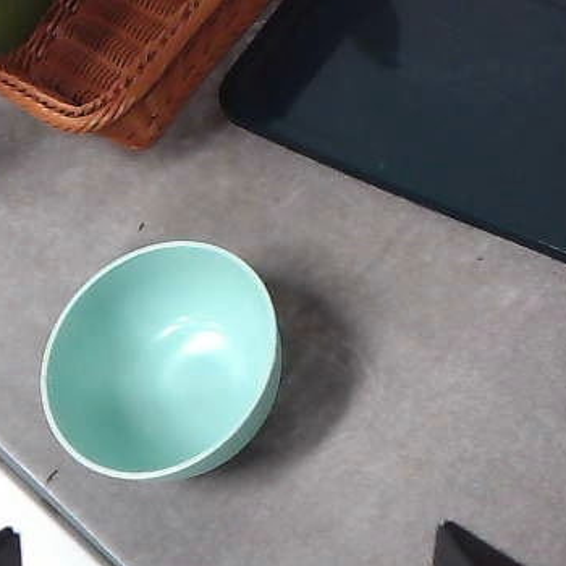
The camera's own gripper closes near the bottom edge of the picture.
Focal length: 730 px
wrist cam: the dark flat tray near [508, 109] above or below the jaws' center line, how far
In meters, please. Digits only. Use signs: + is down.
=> -0.062
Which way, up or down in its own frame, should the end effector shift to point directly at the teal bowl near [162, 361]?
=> down
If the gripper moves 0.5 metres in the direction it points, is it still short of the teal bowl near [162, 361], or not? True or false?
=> false
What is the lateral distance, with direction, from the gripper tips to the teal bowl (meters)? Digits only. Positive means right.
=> -0.036
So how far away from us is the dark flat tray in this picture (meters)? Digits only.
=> 0.377
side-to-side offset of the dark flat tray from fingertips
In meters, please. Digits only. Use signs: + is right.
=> 0.144
